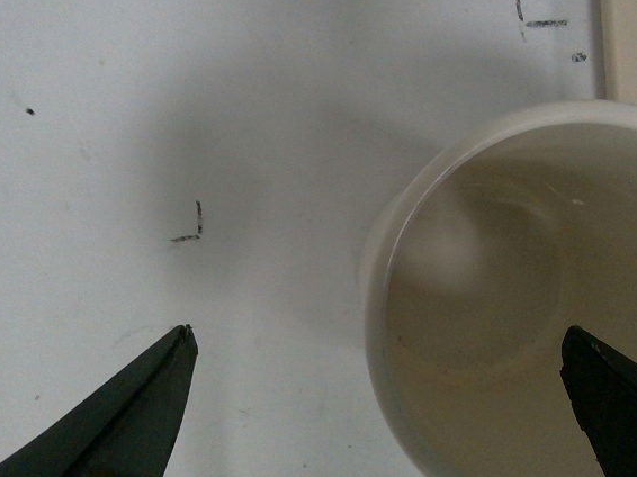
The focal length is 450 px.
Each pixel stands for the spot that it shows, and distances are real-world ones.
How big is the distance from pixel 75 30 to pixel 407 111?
0.445ft

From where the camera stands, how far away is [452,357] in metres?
0.174

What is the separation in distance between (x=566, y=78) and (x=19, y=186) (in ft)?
0.731

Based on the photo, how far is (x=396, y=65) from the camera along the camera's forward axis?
0.584 feet

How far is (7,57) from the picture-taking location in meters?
0.178

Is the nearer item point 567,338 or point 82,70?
point 567,338

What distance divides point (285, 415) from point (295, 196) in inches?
3.41

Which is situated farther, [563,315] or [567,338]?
[563,315]

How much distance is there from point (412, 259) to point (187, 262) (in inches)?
3.45

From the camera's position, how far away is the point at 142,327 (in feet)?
0.577

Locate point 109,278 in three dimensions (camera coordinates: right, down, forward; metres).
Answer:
(-0.081, 0.016, 0.176)

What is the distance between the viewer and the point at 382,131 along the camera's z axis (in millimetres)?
178

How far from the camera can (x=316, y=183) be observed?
0.177m

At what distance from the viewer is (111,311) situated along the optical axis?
176mm

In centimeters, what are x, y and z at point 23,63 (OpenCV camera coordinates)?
(-11.7, -6.9, 17.8)

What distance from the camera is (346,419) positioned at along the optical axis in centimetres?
17.7

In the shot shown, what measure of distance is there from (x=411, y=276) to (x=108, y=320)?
4.68 inches

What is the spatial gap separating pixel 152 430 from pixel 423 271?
118 millimetres

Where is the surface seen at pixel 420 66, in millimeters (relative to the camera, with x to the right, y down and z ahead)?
(41, -69, 178)

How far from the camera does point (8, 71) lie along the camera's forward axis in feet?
0.584
